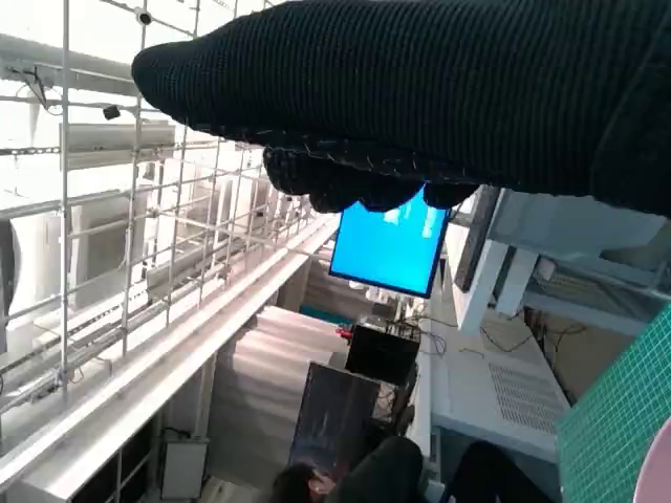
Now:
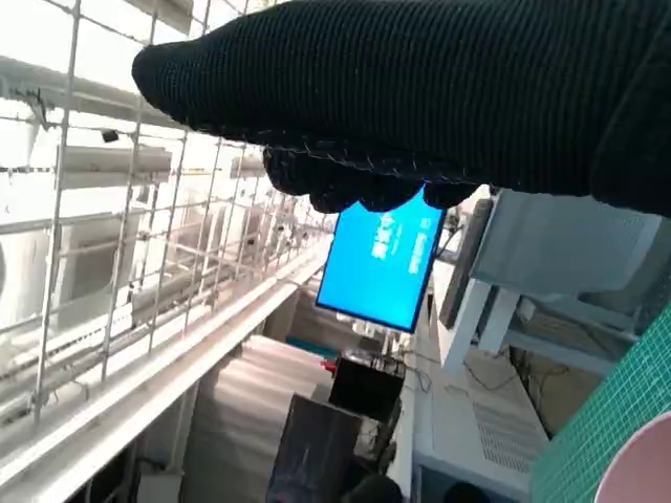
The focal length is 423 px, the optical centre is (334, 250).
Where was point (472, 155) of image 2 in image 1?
on the gripper
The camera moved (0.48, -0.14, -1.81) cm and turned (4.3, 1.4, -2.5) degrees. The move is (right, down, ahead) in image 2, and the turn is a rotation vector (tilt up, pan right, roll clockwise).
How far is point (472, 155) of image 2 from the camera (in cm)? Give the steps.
Same point in image 1: it moves with the camera, so can't triangulate
Estimated depth ≈ 6.2 cm
